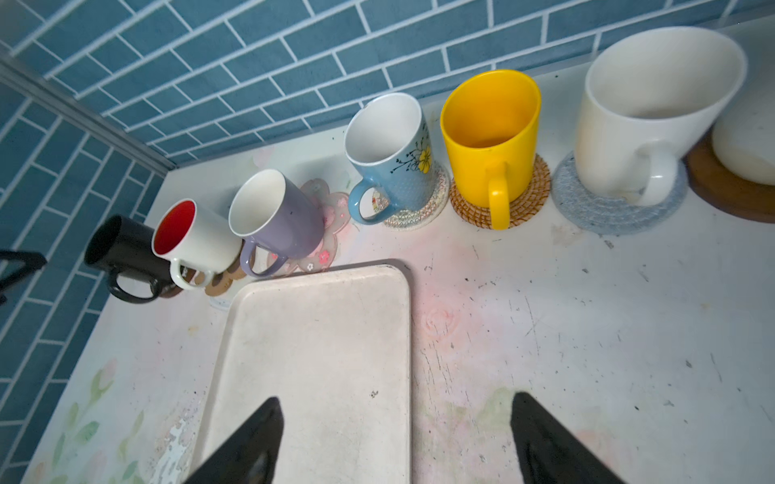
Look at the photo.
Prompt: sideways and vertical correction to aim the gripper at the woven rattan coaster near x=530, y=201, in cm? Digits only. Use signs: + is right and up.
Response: 15.0, 0.2

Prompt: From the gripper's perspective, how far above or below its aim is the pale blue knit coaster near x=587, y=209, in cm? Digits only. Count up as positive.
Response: 0.2

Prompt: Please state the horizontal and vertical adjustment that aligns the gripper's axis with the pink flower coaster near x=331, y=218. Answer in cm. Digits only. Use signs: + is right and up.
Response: -8.5, -5.0

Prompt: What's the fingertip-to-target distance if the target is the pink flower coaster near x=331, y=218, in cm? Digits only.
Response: 33.0

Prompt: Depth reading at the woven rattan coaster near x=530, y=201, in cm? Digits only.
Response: 29.3

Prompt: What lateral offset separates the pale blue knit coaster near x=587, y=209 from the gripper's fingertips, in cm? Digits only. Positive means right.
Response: 19.2

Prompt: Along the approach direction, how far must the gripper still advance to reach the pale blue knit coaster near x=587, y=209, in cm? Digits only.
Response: 19.4

